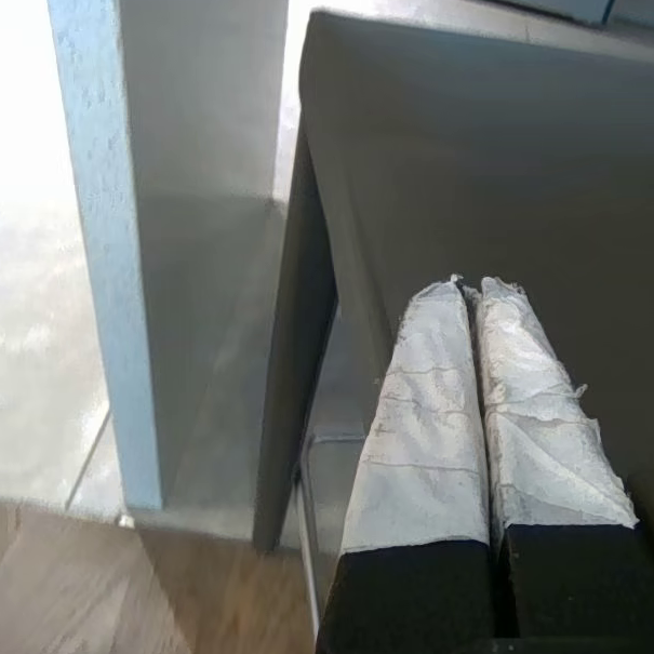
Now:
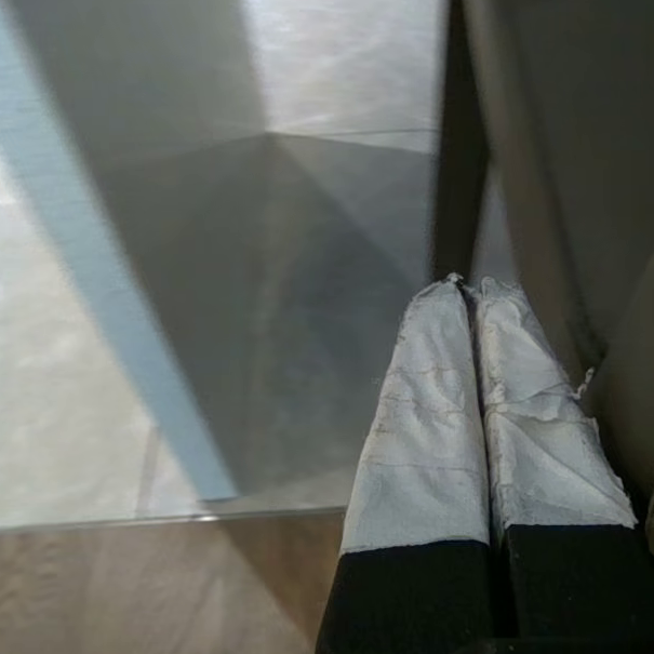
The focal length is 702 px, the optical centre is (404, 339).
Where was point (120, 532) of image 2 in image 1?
[44, 516]
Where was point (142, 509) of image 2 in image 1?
[69, 500]
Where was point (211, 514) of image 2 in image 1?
[133, 519]
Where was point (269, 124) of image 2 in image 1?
[273, 191]
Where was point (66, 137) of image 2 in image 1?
[125, 170]
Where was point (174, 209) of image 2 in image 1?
[181, 242]
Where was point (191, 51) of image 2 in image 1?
[229, 118]
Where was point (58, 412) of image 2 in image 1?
[15, 394]
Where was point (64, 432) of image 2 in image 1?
[15, 414]
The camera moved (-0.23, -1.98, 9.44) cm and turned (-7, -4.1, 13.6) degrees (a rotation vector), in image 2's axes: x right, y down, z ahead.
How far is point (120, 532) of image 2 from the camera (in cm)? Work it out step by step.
Same point in image 1: (44, 516)
Lens distortion: small
With the camera's turn undone = (44, 516) rotated by (7, 4.1, -13.6) degrees = (152, 492)
Parallax in y = 492 - 532 = -40 px
Pixels from centre = 492 - 339 = 153 px
Depth = (focal length × move down - pixels from centre × move ahead) / parallax = (702 × (-1.98) - 153 × 9.44) / (-40) = (-1389.96 - 1444.32) / (-40) = -2834.28 / (-40) = 70.9 cm
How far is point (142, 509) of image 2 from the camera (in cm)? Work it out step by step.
Same point in image 1: (69, 500)
Lens distortion: small
With the camera's turn undone = (69, 500) rotated by (7, 4.1, -13.6) degrees = (170, 473)
Parallax in y = 473 - 509 = -36 px
Pixels from centre = 473 - 339 = 134 px
Depth = (focal length × move down - pixels from centre × move ahead) / parallax = (702 × (-1.98) - 134 × 9.44) / (-36) = (-1389.96 - 1264.96) / (-36) = -2654.92 / (-36) = 73.7 cm
